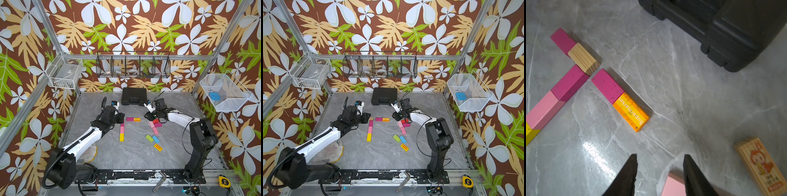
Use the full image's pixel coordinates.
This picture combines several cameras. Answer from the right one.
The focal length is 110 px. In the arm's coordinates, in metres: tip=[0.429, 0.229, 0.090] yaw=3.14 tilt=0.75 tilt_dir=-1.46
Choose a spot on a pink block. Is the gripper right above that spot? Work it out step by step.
Pink block: pixel (673, 185)
Spot straight below the gripper: (665, 148)
Offset right in the picture ≈ 0.011 m
Offset up in the picture ≈ -0.040 m
Picture right, in the arm's axes = (cos(yaw), sin(yaw)) = (cos(3.14), sin(3.14)) = (-1.000, 0.002)
Picture up, in the arm's axes = (-sin(yaw), cos(yaw)) = (-0.002, -1.000)
Move = offset right * picture right + offset up * picture up = 0.011 * (-1.000, 0.002) + (-0.040) * (-0.002, -1.000) = (-0.011, 0.040) m
Target = tip + move = (0.429, 0.229) + (-0.011, 0.040) = (0.418, 0.269) m
Length of the move = sqrt((-0.011)^2 + 0.040^2) = 0.041 m
Lined up (within 0.02 m)? 0.041 >= 0.02, so no
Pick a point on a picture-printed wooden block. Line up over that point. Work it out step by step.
Picture-printed wooden block: pixel (761, 166)
Spot straight below the gripper: (665, 148)
Offset right in the picture ≈ 0.121 m
Offset up in the picture ≈ -0.016 m
Picture right, in the arm's axes = (cos(yaw), sin(yaw)) = (cos(3.14), sin(3.14)) = (-1.000, 0.002)
Picture up, in the arm's axes = (-sin(yaw), cos(yaw)) = (-0.002, -1.000)
Move = offset right * picture right + offset up * picture up = 0.121 * (-1.000, 0.002) + (-0.016) * (-0.002, -1.000) = (-0.121, 0.016) m
Target = tip + move = (0.429, 0.229) + (-0.121, 0.016) = (0.308, 0.245) m
Length of the move = sqrt((-0.121)^2 + 0.016^2) = 0.122 m
Lined up before the move (within 0.02 m)? 0.122 >= 0.02, so no
